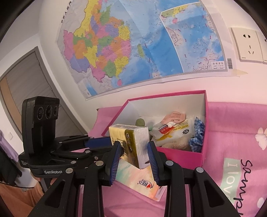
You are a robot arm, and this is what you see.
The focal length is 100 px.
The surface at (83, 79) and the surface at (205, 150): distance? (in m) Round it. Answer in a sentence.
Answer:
The distance from the surface at (83, 79) to the surface at (205, 150) is 0.73 metres.
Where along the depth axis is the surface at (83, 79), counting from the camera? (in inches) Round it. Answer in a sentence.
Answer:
The surface at (83, 79) lies at roughly 24 inches from the camera.
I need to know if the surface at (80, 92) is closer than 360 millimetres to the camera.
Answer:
no
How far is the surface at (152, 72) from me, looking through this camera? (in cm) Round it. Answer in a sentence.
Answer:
The camera sees the surface at (152, 72) at a depth of 31 centimetres.
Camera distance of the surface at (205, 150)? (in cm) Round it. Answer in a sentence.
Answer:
The camera sees the surface at (205, 150) at a depth of 17 centimetres.
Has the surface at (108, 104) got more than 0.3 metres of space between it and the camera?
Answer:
yes
